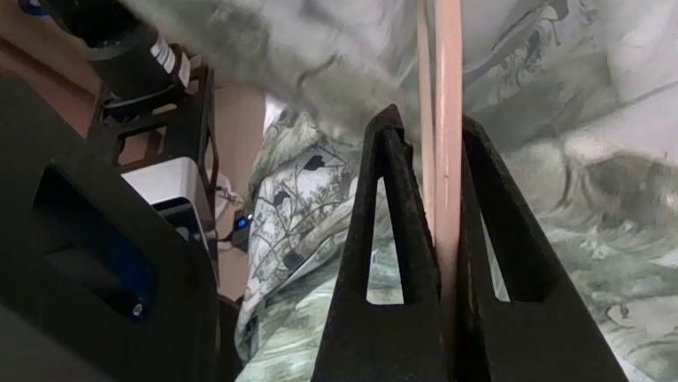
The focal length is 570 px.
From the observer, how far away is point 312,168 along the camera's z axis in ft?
1.415

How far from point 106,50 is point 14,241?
363 mm

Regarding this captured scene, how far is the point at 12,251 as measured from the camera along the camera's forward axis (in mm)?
336

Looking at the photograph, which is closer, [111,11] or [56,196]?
[56,196]

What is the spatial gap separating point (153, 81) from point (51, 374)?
1.292ft

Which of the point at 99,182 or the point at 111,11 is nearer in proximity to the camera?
the point at 99,182

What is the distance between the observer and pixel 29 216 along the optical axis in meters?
0.354

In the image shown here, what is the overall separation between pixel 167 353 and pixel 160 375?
0.020 m

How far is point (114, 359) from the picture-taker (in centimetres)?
39.6

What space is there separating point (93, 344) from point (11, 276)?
2.98 inches

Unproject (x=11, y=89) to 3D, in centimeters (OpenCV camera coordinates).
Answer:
(-20.5, -6.4, 36.3)

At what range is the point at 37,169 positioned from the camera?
36.9 cm

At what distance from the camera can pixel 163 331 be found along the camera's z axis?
1.499 feet

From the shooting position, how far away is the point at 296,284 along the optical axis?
1.277ft

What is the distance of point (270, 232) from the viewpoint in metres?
0.437

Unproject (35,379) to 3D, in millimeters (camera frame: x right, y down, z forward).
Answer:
(-188, 117, 373)
